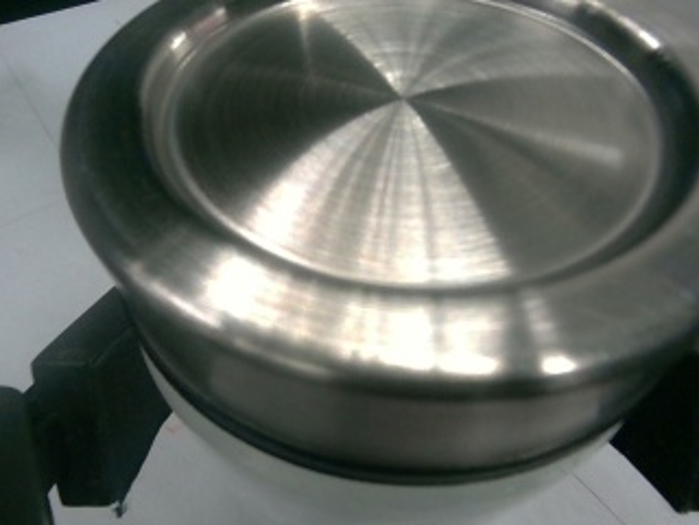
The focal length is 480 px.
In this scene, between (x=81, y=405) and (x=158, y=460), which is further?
(x=158, y=460)

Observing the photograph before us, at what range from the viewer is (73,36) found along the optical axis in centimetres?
37.0

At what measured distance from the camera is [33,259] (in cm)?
22.9

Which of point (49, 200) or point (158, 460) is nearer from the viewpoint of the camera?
point (158, 460)

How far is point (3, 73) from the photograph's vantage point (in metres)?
0.34

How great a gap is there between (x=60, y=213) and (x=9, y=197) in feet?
0.12

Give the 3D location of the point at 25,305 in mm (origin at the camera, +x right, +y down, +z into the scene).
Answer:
(-151, 20, 213)

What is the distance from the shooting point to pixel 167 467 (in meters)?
0.17

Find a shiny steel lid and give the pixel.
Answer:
[411,187]

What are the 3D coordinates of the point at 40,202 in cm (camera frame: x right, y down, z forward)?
(-17.2, -3.4, 25.5)

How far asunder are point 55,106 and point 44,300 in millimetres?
168

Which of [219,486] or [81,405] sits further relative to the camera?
[219,486]

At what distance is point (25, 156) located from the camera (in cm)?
27.8

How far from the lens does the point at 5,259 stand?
9.00 inches

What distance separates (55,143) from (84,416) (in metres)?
0.28

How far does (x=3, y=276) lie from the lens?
222mm

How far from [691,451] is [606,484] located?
116mm

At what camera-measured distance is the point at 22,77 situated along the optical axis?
0.33 m
